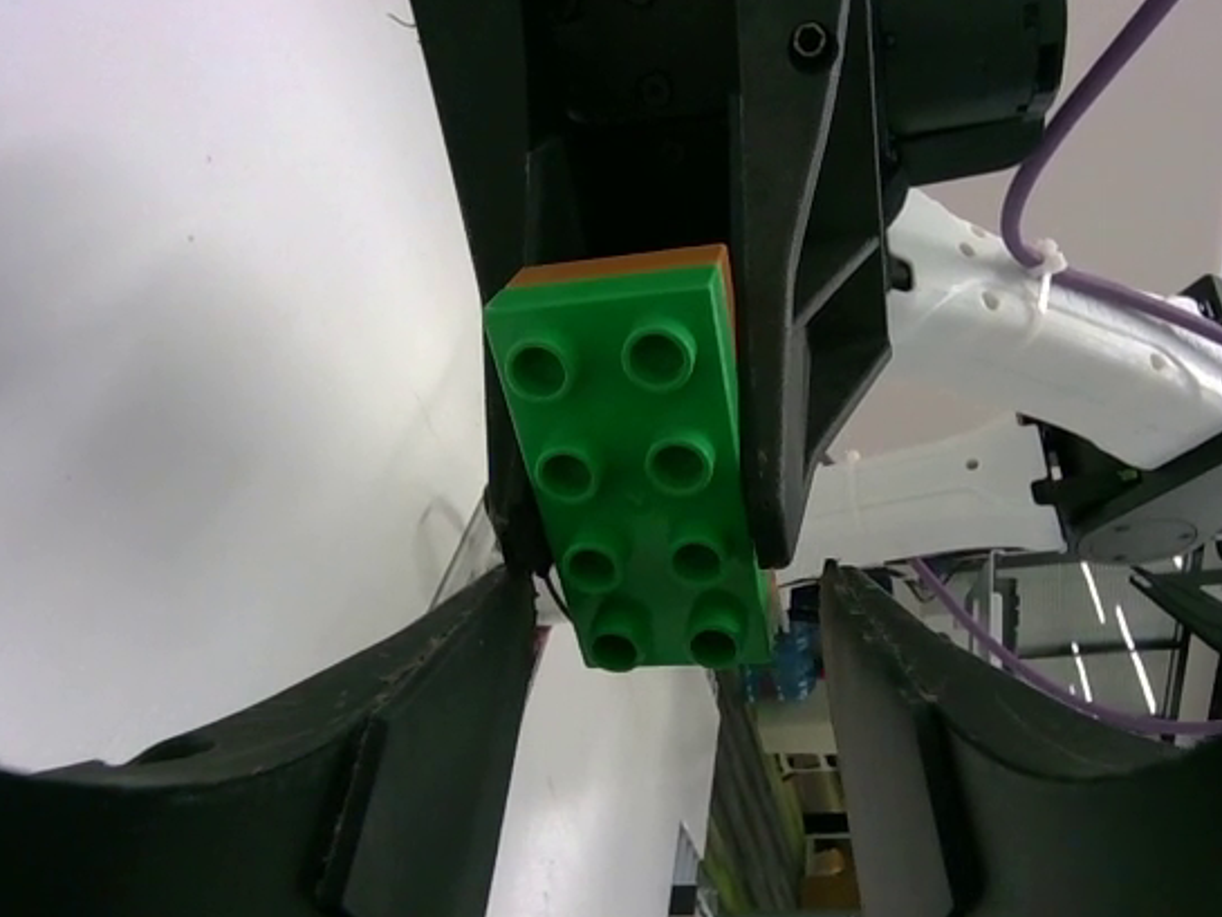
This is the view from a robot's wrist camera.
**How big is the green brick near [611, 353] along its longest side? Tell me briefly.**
It's 2.5 inches long.

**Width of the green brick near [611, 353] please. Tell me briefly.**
It's about 1.2 inches across.

